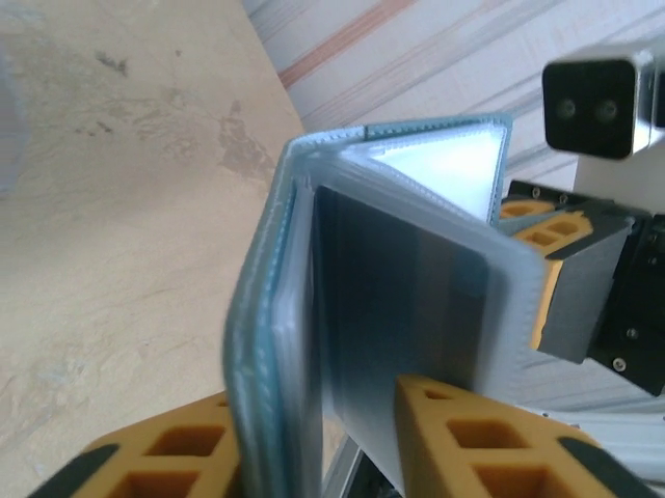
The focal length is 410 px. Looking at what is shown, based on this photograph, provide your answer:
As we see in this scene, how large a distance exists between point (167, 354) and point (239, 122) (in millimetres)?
301

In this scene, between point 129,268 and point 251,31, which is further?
point 251,31

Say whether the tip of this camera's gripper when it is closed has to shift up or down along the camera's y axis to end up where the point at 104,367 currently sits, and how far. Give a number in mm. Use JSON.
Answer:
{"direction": "down", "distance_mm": 44}

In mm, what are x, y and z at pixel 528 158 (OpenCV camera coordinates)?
(307, -135, 618)

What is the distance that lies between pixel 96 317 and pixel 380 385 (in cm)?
23.3

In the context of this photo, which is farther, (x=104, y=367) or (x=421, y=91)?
(x=421, y=91)

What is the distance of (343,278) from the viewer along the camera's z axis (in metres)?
0.098

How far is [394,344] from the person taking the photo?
9.4 centimetres

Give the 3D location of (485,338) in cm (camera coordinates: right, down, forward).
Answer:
(3.0, 1.8, 7.8)

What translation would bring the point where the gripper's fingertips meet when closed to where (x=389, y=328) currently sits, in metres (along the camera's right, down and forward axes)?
(0.013, -0.015, 0.000)

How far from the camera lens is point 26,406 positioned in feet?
0.709

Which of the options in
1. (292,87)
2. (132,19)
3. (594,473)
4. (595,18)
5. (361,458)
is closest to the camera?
(594,473)

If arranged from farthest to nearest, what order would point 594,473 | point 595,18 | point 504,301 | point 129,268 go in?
point 595,18 → point 129,268 → point 504,301 → point 594,473

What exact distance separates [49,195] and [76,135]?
0.195ft

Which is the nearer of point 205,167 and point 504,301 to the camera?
point 504,301

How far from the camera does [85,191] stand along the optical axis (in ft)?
0.952

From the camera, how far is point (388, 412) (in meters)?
0.103

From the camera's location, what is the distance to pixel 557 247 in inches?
5.80

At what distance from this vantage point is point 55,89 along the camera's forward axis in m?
0.298

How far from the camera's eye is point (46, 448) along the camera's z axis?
217 mm

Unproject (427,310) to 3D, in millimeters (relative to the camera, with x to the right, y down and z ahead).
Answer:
(21, 14, 85)

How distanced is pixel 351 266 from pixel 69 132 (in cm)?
29.5

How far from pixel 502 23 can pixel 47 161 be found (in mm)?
595

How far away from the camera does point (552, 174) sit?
614 mm

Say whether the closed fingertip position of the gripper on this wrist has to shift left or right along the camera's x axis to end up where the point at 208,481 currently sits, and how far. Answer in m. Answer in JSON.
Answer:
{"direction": "left", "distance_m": 0.017}

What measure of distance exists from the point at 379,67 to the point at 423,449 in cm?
67.0

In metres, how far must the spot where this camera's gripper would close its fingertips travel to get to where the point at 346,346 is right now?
0.015
